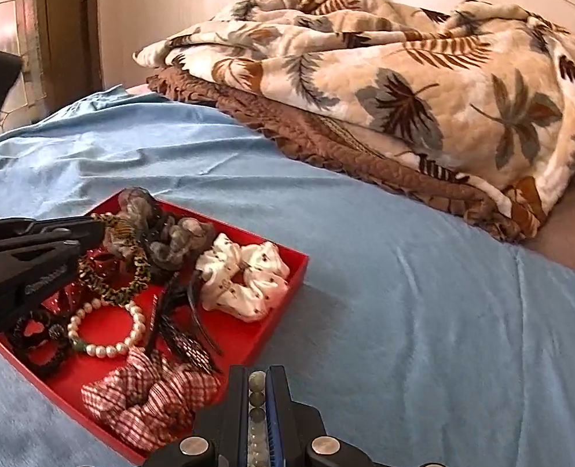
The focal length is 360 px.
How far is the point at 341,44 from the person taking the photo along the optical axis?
22.04 inches

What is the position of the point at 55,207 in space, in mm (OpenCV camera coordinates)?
(-298, -43, 390)

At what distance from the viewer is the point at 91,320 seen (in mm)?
269

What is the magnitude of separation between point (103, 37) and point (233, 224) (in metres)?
1.064

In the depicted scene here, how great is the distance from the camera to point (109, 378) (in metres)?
0.204

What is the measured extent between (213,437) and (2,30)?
3.945 feet

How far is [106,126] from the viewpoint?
24.21 inches

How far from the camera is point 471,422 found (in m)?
0.252

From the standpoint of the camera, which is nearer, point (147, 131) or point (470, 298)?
point (470, 298)

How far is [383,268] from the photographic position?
0.398 metres

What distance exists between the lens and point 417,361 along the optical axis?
0.983ft

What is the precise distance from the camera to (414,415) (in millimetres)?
253

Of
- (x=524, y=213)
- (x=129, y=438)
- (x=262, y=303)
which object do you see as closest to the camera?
(x=129, y=438)

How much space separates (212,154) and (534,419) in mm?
573

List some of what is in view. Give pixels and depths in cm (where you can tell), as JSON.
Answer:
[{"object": "white bead bracelet", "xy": [256, 427]}, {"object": "red tray", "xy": [264, 329], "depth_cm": 26.3}, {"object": "leopard-print hair tie", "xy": [126, 264]}, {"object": "pearl bracelet", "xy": [109, 331]}, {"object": "folded leaf-print blanket", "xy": [402, 78], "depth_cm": 47.9}]

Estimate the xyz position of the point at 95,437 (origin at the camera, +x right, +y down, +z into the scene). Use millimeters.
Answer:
(-133, 141, 192)

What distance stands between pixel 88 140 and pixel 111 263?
1.299ft
